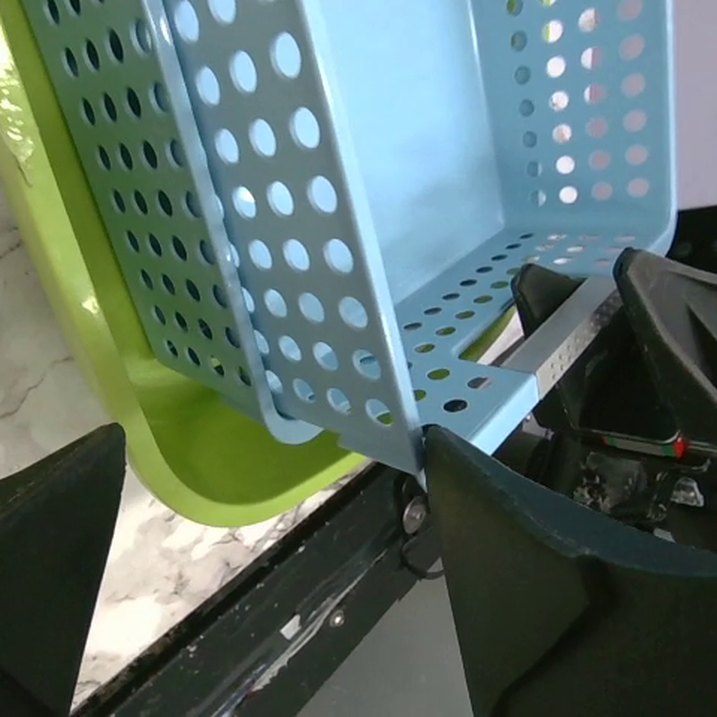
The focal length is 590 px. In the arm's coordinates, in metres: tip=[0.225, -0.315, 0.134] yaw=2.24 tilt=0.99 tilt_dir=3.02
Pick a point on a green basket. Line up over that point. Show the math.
Green basket: pixel (212, 463)
Going straight down, the gripper lands at: (56, 363)
Error right in the picture ≈ 0.032 m
Error up in the picture ≈ -0.037 m
Picture right, in the arm's axes = (cos(yaw), sin(yaw)) = (cos(2.24), sin(2.24)) = (-0.620, 0.784)
Picture up, in the arm's axes = (-sin(yaw), cos(yaw)) = (-0.784, -0.620)
Move = error right × picture right + error up × picture up = 0.032 × (-0.620, 0.784) + (-0.037) × (-0.784, -0.620) = (0.009, 0.048) m
Target = tip + move = (0.225, -0.315) + (0.009, 0.048) = (0.234, -0.267) m
Length of the move = √(0.009² + 0.048²) = 0.049 m
Lined up before the move (within 0.02 m)? 0.049 ≥ 0.02, so no
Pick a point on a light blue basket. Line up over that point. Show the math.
Light blue basket: pixel (386, 153)
Going straight down, the gripper lands at: (56, 363)
Error right in the picture ≈ 0.135 m
Error up in the picture ≈ 0.083 m
Picture right, in the arm's axes = (cos(yaw), sin(yaw)) = (cos(2.24), sin(2.24)) = (-0.620, 0.784)
Picture up, in the arm's axes = (-sin(yaw), cos(yaw)) = (-0.784, -0.620)
Move = error right × picture right + error up × picture up = 0.135 × (-0.620, 0.784) + 0.083 × (-0.784, -0.620) = (-0.149, 0.054) m
Target = tip + move = (0.225, -0.315) + (-0.149, 0.054) = (0.076, -0.261) m
Length of the move = √((-0.149)² + 0.054²) = 0.158 m
Lined up before the move (within 0.02 m)? 0.158 ≥ 0.02, so no
